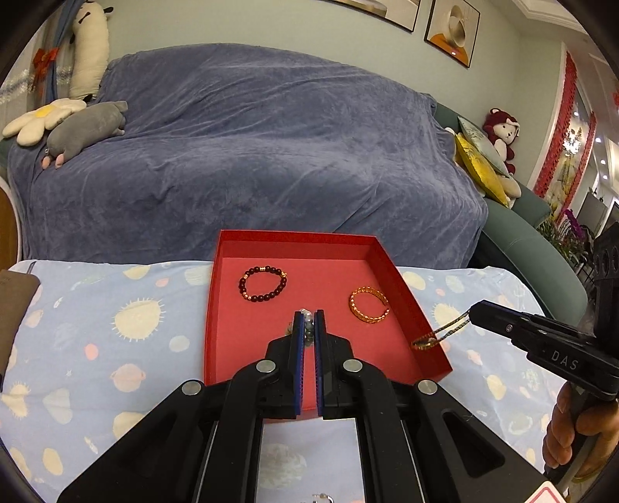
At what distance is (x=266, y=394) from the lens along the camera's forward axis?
0.07 m

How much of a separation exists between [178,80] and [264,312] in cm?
124.3

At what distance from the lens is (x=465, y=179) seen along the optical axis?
3.475 ft

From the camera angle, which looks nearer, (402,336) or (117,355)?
(117,355)

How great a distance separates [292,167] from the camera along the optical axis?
0.71 m

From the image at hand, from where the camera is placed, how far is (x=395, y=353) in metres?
0.27

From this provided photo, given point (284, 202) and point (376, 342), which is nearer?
point (376, 342)

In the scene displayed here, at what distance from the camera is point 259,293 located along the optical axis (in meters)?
0.30

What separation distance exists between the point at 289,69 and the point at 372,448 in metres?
1.30

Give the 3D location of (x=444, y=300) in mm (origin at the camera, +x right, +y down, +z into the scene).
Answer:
(234, 71, 371)

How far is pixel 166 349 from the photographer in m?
0.21

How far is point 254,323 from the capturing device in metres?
0.27

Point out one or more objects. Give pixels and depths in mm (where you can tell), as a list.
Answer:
- red tray (217,302)
- dark bead bracelet (263,284)
- gold chain bangle (368,305)
- gold watch-band bracelet (439,335)
- blue-covered sofa (252,147): 747 mm

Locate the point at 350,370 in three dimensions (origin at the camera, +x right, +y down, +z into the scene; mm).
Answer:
(13, 36, 73)

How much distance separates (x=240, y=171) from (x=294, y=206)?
0.20m

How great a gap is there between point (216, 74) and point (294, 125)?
1.563ft

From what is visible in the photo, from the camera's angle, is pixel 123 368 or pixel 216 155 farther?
pixel 216 155

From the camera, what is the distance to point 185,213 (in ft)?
2.12
